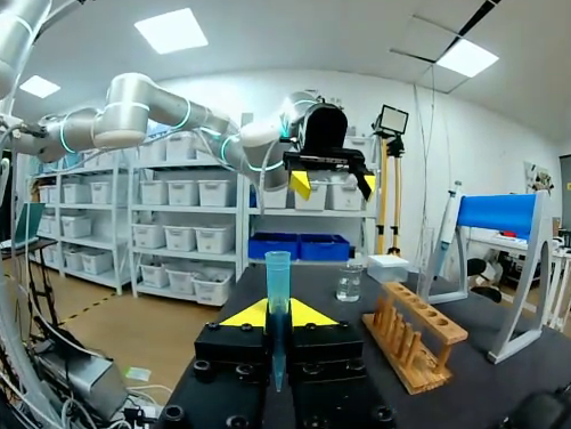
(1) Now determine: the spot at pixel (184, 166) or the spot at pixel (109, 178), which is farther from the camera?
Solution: The spot at pixel (109, 178)
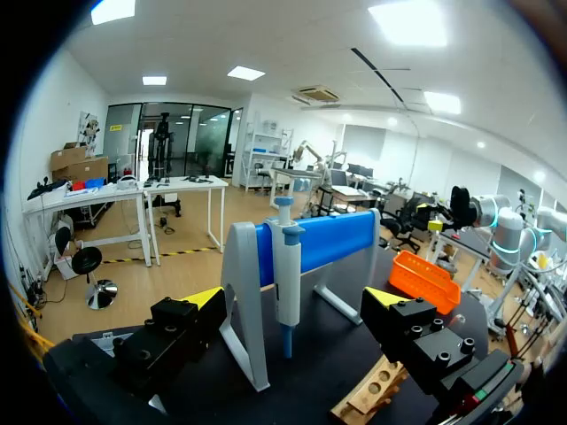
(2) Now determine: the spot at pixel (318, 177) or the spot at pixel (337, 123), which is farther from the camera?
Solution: The spot at pixel (337, 123)
